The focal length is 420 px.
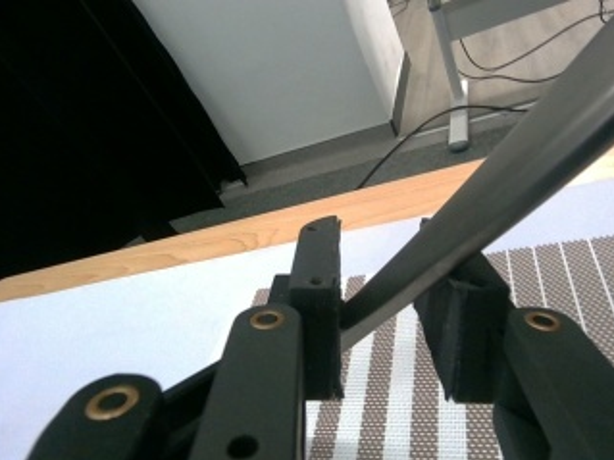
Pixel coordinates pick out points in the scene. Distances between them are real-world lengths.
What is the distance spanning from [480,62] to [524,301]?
1.959 metres

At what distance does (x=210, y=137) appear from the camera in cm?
187.0

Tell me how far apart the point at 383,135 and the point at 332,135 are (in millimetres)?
230

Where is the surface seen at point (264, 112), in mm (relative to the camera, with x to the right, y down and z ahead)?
(-176, -503, 1814)

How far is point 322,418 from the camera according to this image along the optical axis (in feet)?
0.634

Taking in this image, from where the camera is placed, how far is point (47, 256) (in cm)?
135.0

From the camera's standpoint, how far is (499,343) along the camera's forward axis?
0.239 ft

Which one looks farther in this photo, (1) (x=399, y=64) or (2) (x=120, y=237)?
(1) (x=399, y=64)

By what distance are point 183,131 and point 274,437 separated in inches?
70.88

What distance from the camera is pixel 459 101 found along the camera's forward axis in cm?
159.5

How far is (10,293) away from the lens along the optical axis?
55.6 cm

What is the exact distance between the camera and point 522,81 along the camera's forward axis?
1563mm

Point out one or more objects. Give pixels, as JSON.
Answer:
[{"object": "dark knife", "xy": [553, 124]}]

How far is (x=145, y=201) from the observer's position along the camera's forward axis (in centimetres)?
156.5

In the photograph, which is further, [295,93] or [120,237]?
[295,93]

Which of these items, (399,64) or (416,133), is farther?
(399,64)

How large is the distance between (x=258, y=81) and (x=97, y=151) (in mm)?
669

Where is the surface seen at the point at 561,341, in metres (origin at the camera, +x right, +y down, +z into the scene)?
(0.041, 0.018, 0.063)
